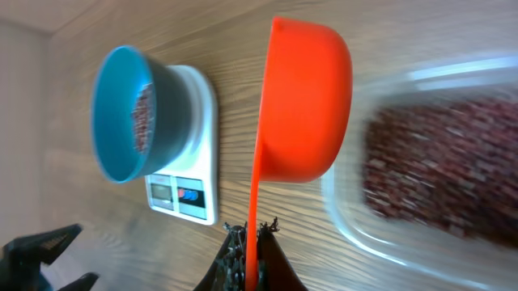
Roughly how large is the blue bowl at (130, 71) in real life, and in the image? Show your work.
Real size: about 13.3 cm
Edge pixels: (138, 176), (143, 55)
Size in pixels = sqrt((143 - 138)^2 + (176 - 55)^2) = 121 px
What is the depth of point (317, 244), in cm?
26.5
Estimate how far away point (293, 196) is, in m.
0.284
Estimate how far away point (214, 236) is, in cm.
35.9
